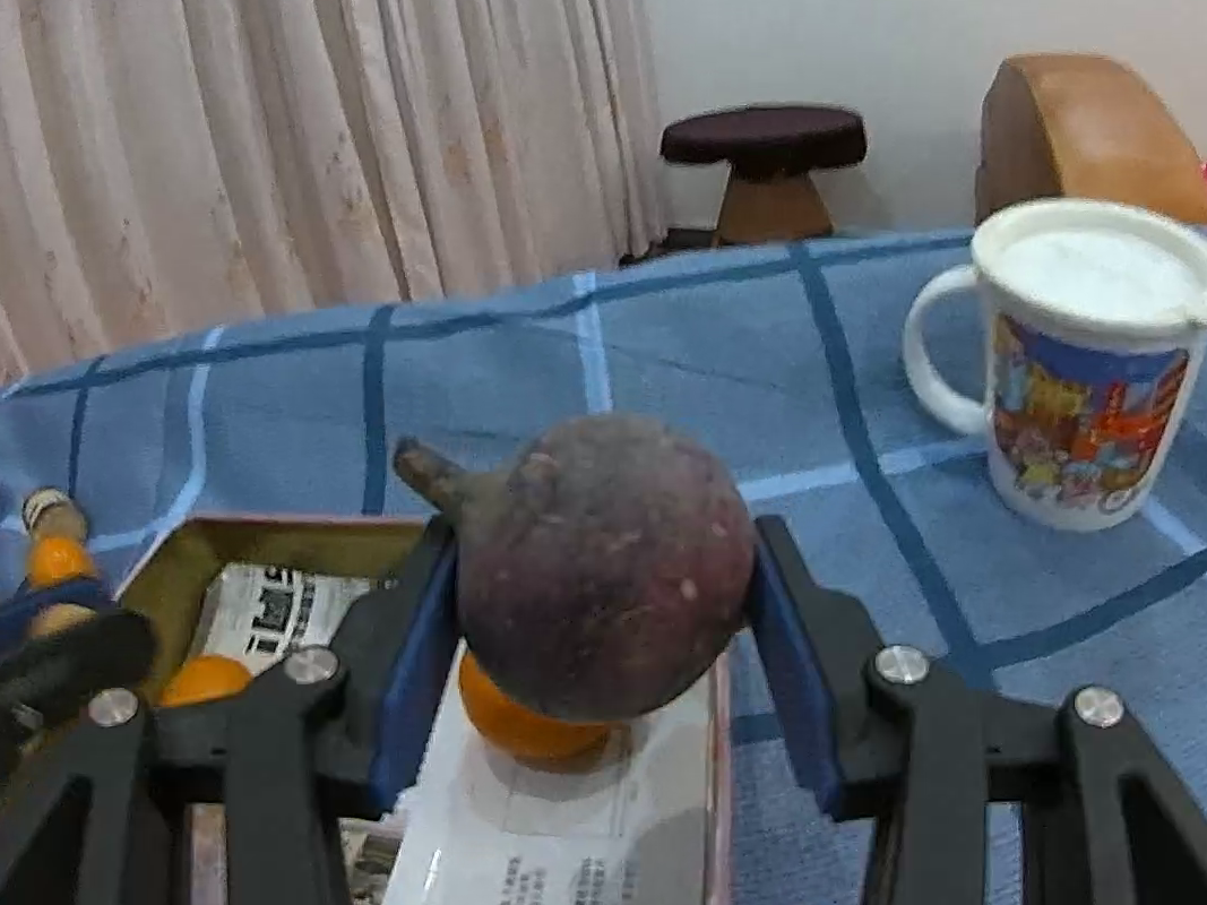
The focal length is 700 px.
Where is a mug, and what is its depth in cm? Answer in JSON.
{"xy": [1087, 377], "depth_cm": 17.4}
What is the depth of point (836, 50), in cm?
211.6
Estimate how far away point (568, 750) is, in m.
0.162
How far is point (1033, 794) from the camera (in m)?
0.061
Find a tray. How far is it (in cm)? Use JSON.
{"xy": [261, 536], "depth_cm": 22.7}
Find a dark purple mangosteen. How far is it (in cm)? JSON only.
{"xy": [606, 567], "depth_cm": 8.8}
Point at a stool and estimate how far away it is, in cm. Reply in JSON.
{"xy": [765, 162], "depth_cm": 187.7}
